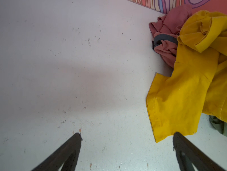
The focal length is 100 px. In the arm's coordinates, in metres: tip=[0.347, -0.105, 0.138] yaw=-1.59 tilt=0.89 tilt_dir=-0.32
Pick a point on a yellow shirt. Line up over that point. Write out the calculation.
Yellow shirt: pixel (196, 88)
Going straight down, the gripper lands at: (105, 131)
Offset right in the image: about 0.181 m
Offset up in the image: about 0.080 m
Image right, in the arm's axes = (cos(yaw), sin(yaw)) = (cos(-1.59), sin(-1.59)) = (-0.019, -1.000)
Image up, in the arm's axes = (-sin(yaw), cos(yaw)) = (1.000, -0.019)
Move = offset right * image right + offset up * image up = 0.181 * (-0.019, -1.000) + 0.080 * (1.000, -0.019) = (0.077, -0.183) m
Target = tip + move = (0.347, -0.105) + (0.077, -0.183) = (0.424, -0.288) m
Distance to move = sqrt(0.077^2 + (-0.183)^2) = 0.199 m
Already lined up (within 0.02 m)? 0.199 >= 0.02, so no
